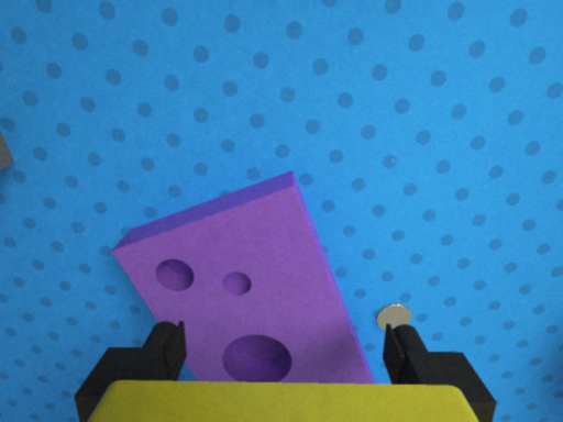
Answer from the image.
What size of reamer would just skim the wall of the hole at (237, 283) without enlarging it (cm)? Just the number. 1.6
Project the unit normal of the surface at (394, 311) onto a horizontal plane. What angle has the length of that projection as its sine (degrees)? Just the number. 1
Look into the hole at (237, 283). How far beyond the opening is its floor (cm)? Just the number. 0.8
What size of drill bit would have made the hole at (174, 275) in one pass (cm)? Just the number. 2.1
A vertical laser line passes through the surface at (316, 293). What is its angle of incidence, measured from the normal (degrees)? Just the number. 0
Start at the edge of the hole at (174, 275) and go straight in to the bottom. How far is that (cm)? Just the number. 1.6
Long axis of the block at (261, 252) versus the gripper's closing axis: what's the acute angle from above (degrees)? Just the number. 69
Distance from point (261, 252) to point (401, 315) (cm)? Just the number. 11.1
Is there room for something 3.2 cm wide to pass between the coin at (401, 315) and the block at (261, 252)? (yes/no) no
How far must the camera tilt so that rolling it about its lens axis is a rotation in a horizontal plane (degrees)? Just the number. 24
